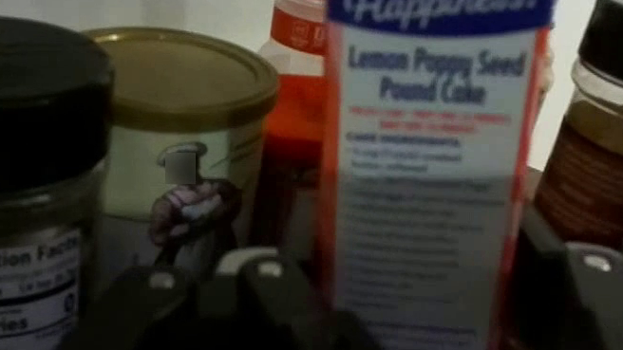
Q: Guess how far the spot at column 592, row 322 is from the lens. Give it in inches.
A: 4.4 inches
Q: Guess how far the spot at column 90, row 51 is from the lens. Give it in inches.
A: 6.3 inches
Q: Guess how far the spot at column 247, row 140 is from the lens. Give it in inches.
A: 7.9 inches
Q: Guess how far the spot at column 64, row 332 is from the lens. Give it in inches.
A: 6.5 inches
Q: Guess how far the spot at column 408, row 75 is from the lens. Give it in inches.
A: 4.5 inches
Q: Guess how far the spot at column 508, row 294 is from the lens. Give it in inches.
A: 5.4 inches
